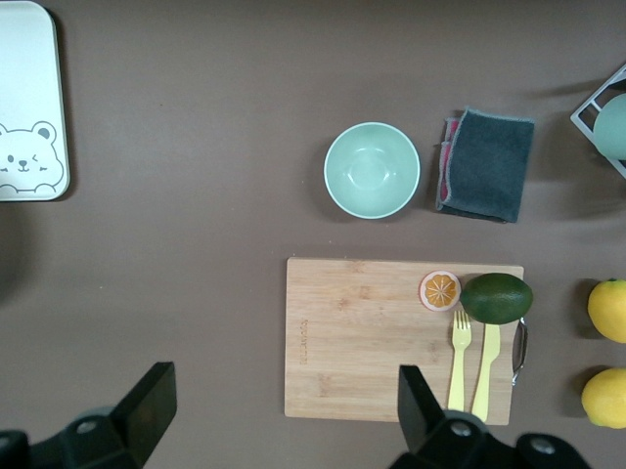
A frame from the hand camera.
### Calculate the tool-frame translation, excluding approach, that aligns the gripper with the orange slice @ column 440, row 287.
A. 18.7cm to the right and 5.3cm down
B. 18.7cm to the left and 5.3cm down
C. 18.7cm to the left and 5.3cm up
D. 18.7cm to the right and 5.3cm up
A. 18.7cm to the right and 5.3cm down

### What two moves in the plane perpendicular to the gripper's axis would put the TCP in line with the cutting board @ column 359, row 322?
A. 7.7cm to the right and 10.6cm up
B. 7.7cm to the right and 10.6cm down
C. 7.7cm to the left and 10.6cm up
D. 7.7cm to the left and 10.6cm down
B. 7.7cm to the right and 10.6cm down

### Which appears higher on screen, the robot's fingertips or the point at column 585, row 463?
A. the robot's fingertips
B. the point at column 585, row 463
A. the robot's fingertips

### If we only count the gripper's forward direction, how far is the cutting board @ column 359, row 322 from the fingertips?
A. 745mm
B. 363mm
B. 363mm

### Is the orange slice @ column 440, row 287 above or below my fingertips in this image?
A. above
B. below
A. above

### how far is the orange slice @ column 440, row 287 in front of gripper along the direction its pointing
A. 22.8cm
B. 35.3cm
B. 35.3cm

